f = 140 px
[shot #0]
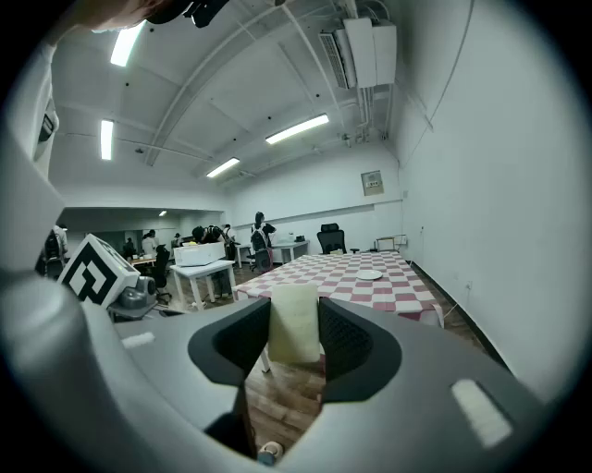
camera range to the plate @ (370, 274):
0.73 meters
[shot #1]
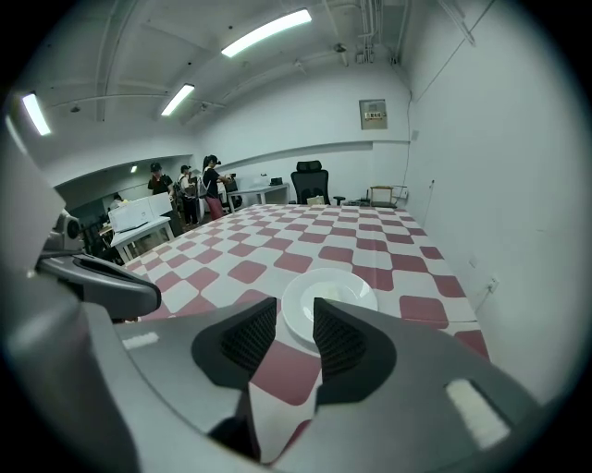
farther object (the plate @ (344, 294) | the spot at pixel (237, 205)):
The spot at pixel (237, 205)
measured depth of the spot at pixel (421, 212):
1.60 meters
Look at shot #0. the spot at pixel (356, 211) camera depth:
3.19 meters
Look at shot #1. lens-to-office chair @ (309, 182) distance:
1.86 meters
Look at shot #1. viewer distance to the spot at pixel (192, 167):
4.03 meters
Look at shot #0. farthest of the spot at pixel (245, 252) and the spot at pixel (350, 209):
The spot at pixel (245, 252)
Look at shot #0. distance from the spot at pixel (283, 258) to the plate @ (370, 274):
3.61 meters
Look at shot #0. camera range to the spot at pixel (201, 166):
3.71 meters
